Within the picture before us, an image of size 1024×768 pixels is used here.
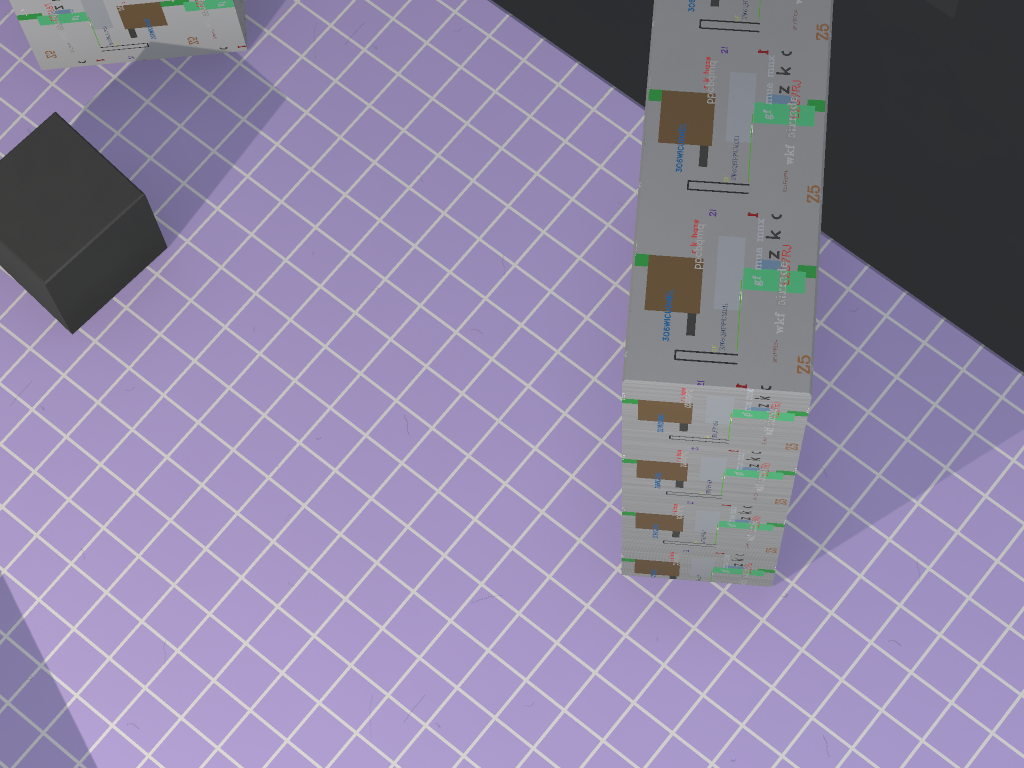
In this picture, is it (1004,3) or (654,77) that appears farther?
(1004,3)

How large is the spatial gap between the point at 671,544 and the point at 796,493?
76 mm

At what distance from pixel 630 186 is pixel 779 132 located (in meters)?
0.230

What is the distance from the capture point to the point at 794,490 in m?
0.961

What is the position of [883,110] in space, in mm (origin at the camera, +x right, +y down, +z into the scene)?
(188, -139, 1253)

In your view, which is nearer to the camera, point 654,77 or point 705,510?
point 654,77

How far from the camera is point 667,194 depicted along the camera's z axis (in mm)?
777

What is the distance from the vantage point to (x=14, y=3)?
3.237 ft

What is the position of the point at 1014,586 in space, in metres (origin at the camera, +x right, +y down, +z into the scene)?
(0.192, 0.077, 0.944)

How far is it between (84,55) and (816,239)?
38.9 centimetres

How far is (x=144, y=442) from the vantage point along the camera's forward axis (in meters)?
0.979

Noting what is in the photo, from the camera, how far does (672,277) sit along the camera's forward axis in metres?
0.767

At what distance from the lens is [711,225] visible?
2.534 ft

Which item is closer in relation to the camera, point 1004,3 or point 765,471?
point 765,471

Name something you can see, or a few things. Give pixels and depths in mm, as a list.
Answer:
- box [723,285]: 765 mm

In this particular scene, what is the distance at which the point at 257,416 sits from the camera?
981 millimetres

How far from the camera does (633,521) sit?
886 millimetres

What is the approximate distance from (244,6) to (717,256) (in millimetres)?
348
